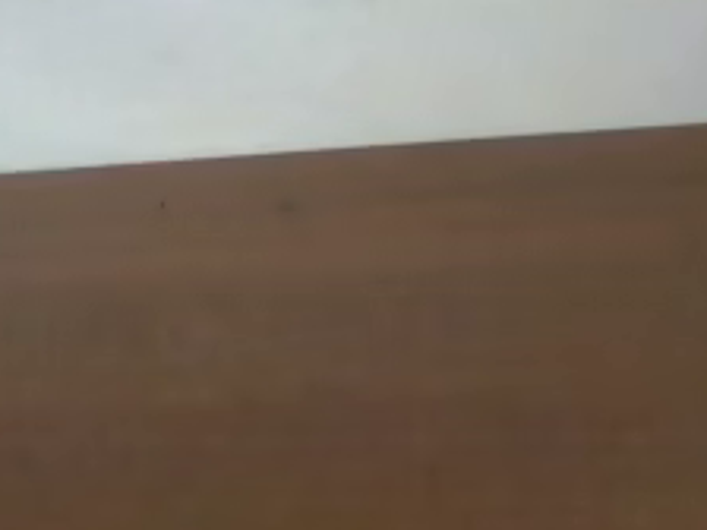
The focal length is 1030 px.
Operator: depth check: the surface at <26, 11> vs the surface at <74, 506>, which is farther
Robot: surface at <26, 11>
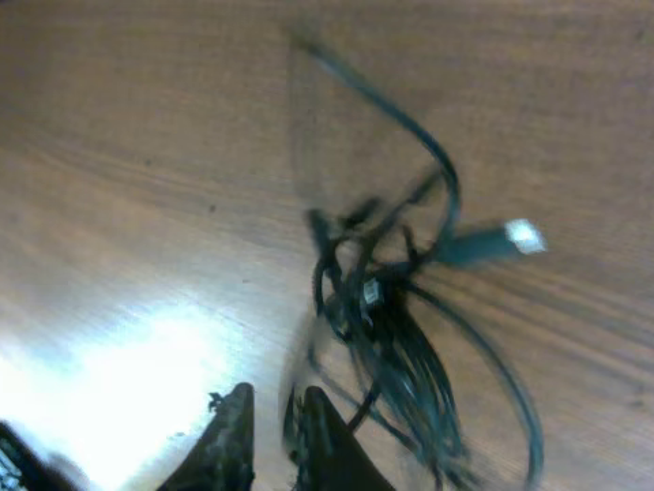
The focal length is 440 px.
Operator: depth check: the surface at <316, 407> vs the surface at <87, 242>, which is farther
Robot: surface at <87, 242>
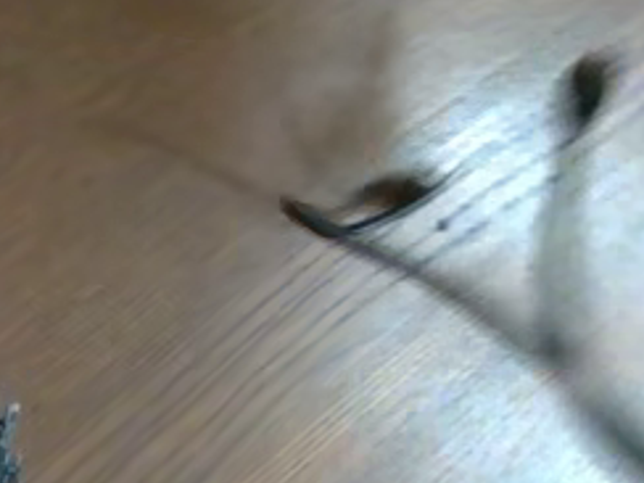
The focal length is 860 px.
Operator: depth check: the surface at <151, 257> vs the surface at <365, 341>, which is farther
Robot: surface at <365, 341>
